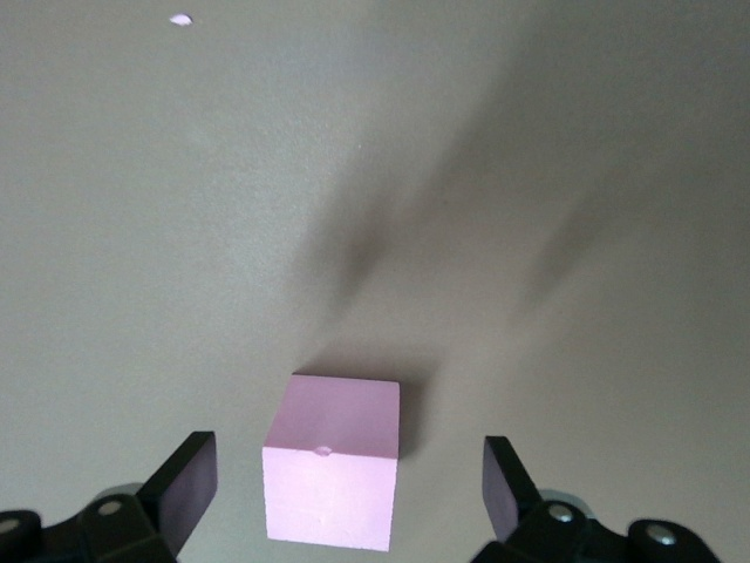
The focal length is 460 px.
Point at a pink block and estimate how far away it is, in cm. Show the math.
Position in the image: (332, 442)
Opposite edges: (263, 456), (396, 467)
Apparent span = sqrt((396 - 263)^2 + (467 - 456)^2) = 133 px
Actual span ≈ 6.1 cm
Distance from the camera = focal length * actual span / apparent span = 460 * 6.1 / 133 = 21.1 cm
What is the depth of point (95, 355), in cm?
25.8
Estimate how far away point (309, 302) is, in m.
0.24
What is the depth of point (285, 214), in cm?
22.1
